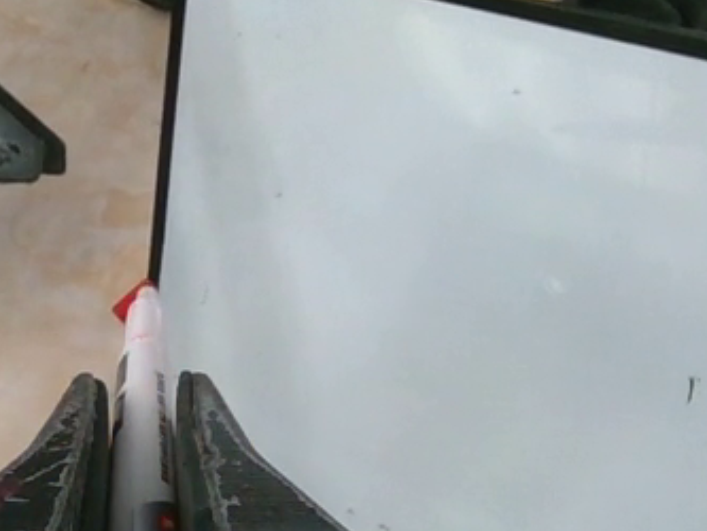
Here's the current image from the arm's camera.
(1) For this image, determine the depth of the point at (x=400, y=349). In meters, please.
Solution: 0.305 meters
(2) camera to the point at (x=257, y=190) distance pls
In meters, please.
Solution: 0.314 meters
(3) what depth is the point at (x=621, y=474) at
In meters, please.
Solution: 0.273 meters
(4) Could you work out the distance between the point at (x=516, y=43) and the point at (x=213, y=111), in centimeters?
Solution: 11.1 centimeters
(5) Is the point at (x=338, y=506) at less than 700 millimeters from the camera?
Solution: yes
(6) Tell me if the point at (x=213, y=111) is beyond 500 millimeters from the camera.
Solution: no
